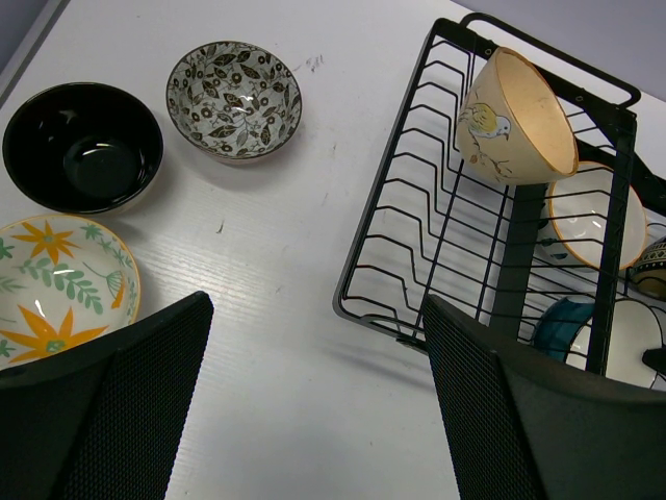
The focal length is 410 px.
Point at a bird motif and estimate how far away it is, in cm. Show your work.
Pixel: (486, 124)
Opposite edges: (477, 137), (493, 113)
Apparent span = sqrt((493 - 477)^2 + (137 - 113)^2) = 29 px
Real span ≈ 2.1 cm
Depth = focal length * real span / apparent span = 410 * 2.1 / 29 = 29.7 cm
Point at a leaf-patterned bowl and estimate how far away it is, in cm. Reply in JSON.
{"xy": [232, 94], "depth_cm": 40.3}
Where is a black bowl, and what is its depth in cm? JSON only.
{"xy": [81, 145], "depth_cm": 35.3}
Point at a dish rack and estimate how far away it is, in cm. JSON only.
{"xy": [452, 234], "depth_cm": 43.9}
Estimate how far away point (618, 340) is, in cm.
35.0
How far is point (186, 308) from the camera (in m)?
0.125
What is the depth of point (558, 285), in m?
0.449
